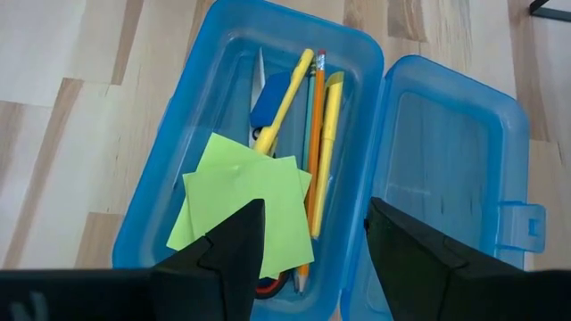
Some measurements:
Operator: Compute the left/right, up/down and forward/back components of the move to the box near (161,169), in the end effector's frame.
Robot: Left 3.9 inches, then down 0.8 inches, then forward 3.6 inches.
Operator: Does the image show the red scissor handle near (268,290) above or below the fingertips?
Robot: Below.
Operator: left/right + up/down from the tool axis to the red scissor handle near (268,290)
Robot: Left 1.0 inches, then down 3.7 inches.
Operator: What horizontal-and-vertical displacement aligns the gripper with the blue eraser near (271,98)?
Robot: Left 0.9 inches, then up 0.9 inches.
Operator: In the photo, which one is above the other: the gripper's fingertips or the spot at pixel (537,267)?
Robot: The gripper's fingertips.
